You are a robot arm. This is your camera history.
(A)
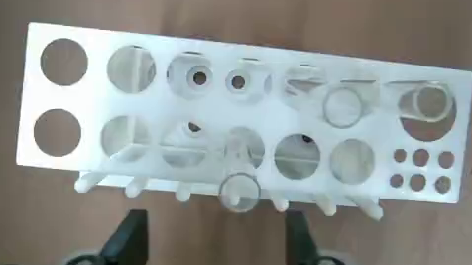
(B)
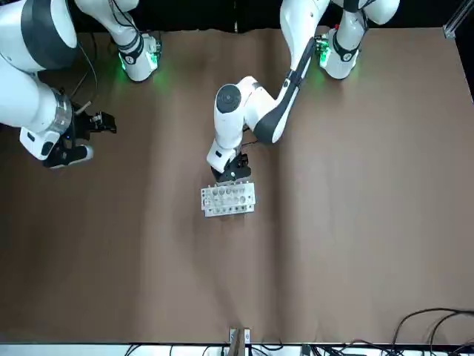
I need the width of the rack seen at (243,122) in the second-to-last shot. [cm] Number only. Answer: 8.2
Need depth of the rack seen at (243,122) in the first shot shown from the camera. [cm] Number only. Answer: 18.9
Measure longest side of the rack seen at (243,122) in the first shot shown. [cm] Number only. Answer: 22.3
